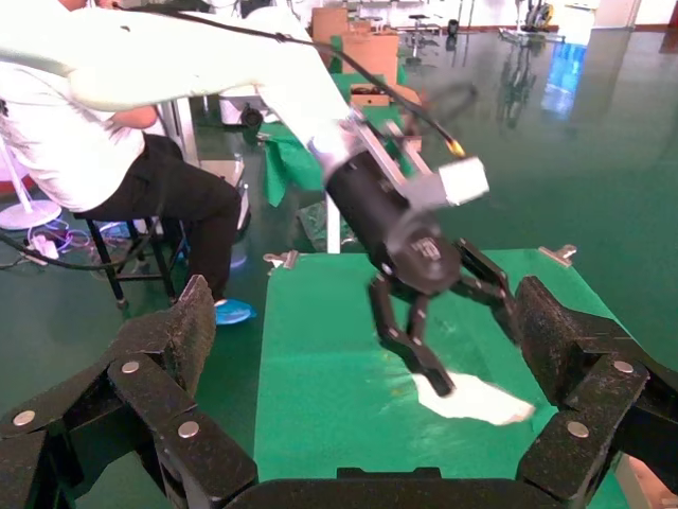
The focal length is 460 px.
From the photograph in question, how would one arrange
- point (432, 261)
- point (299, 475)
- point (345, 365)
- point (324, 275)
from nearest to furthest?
1. point (432, 261)
2. point (299, 475)
3. point (345, 365)
4. point (324, 275)

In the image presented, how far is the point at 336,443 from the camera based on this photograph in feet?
1.88

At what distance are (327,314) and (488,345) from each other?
0.26 metres

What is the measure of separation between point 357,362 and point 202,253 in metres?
0.94

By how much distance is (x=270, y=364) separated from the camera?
2.250 feet

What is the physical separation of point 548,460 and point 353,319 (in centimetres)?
70.4

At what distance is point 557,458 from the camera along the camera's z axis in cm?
7.4

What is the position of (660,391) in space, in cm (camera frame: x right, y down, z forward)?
(6.7, 2.9, 9.6)

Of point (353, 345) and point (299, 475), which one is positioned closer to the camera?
point (299, 475)

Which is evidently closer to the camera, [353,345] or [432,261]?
[432,261]

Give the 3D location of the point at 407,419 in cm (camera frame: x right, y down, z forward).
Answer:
(8.9, 21.7, 60.5)

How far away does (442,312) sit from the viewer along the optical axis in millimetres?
786

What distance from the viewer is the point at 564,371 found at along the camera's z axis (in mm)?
115

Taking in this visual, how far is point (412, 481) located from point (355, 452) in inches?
21.26

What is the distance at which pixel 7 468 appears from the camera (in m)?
0.07

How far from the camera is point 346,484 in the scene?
0.07 metres

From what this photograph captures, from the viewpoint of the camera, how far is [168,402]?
0.09 meters

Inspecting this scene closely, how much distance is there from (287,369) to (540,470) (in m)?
0.63

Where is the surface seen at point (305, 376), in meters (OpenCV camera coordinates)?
(-0.049, 0.178, 0.667)

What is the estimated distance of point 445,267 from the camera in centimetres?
39.4

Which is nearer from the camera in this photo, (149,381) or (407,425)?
(149,381)

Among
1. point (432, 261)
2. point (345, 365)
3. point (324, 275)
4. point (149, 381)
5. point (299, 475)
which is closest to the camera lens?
point (149, 381)

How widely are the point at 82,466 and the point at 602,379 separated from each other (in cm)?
10.6
